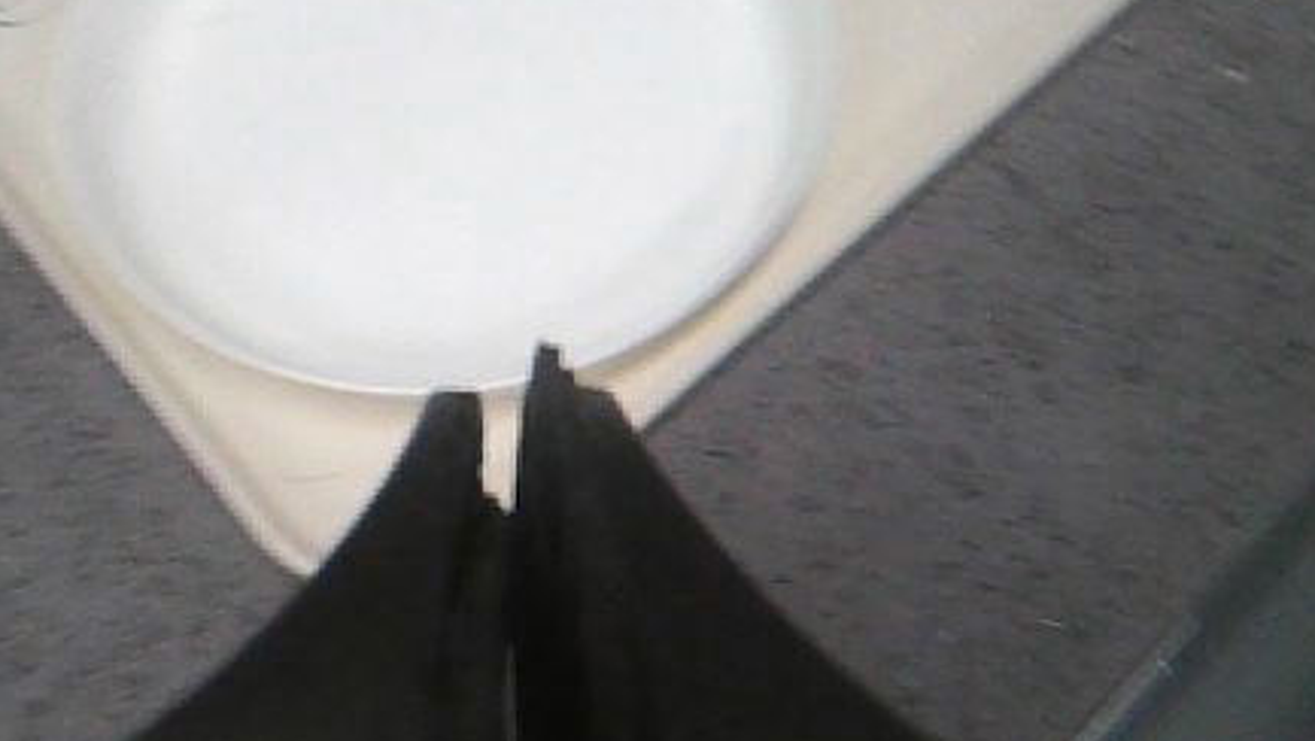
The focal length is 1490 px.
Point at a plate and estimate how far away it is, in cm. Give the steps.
Location: (454, 80)
Opposite edges: (53, 83), (839, 83)
Span in the image = 839 - 53 = 786 px
Physical span ≈ 18.6 cm
Distance from the camera = focal length * physical span / span in the image = 1490 * 18.6 / 786 = 35.3 cm
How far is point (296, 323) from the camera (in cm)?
33.1
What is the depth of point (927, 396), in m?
0.31
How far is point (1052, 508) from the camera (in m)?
0.30
